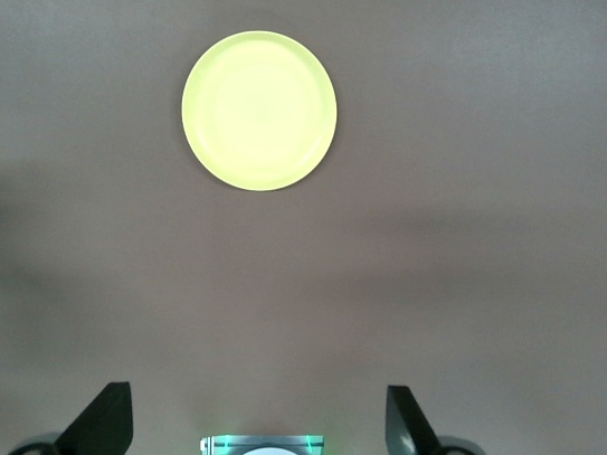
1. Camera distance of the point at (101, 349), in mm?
around 600 mm
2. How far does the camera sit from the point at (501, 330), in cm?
around 65.1 cm
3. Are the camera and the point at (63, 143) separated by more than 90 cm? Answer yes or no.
no
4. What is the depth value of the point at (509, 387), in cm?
around 68.2 cm
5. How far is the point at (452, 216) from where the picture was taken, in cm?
around 59.4 cm
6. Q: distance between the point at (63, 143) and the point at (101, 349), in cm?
around 28.7 cm
